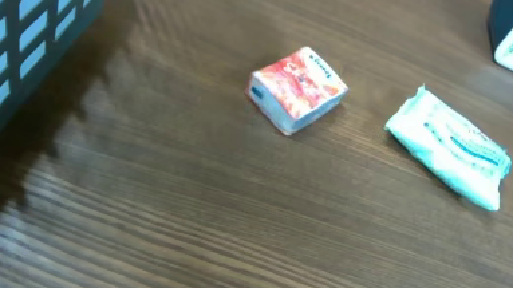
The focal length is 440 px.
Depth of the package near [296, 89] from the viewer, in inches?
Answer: around 13.8 in
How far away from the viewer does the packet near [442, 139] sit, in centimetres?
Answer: around 38.6 cm
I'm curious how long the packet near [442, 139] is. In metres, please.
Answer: around 0.111 m
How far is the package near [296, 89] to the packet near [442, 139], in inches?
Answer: around 5.5 in
